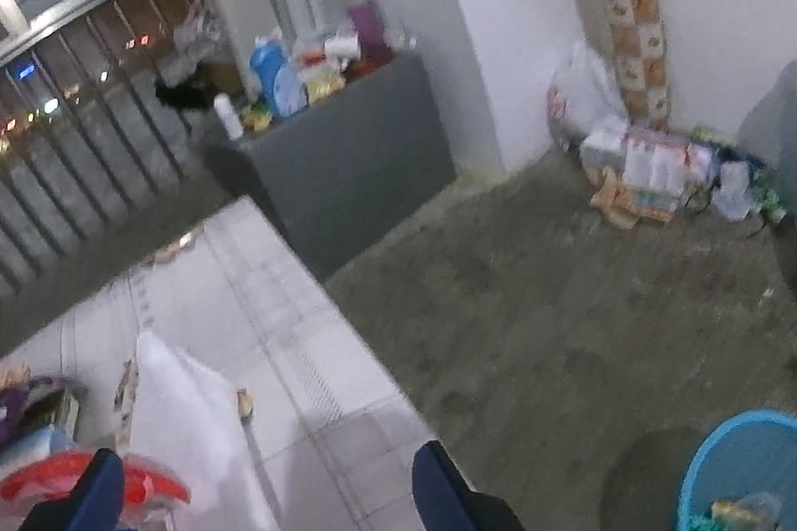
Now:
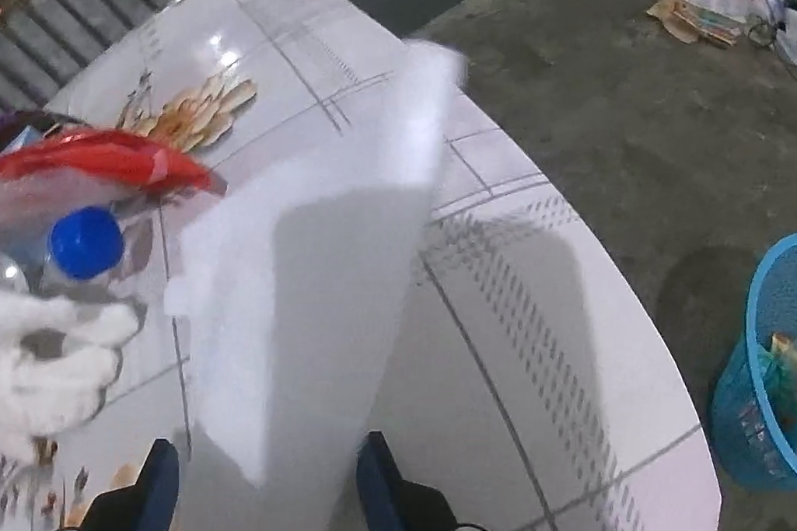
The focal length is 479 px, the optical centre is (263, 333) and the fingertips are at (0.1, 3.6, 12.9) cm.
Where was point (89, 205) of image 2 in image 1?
[124, 528]
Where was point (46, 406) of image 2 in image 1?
out of view
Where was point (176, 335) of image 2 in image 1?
out of view
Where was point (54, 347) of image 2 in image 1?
out of view
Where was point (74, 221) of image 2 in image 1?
out of view
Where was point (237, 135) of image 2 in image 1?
[237, 456]
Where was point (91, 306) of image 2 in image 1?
out of view
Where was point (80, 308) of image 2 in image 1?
out of view
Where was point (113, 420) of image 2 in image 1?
out of view
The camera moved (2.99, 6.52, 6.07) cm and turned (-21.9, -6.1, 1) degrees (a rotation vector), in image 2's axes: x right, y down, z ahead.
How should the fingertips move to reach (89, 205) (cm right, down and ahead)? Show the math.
In image 1: (124, 528)
Lens distortion: too large to triangulate
Depth by eye ≈ 19.4 cm
Right of the camera ≈ -7.6 cm
Down from the camera ≈ -5.6 cm
From the fingertips = (right, down, depth) - fingertips = (-7.6, -5.6, 19.4) - (0.1, 3.6, 12.9) = (-7.7, -9.2, 6.5) cm
Between the fingers? no
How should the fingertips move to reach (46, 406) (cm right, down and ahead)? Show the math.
In image 1: out of view, so can't triangulate
Depth by eye ≈ 19.8 cm
Right of the camera ≈ -9.7 cm
Down from the camera ≈ 3.3 cm
From the fingertips = (right, down, depth) - fingertips = (-9.7, 3.3, 19.8) - (0.1, 3.6, 12.9) = (-9.8, -0.3, 6.9) cm
Between the fingers? no
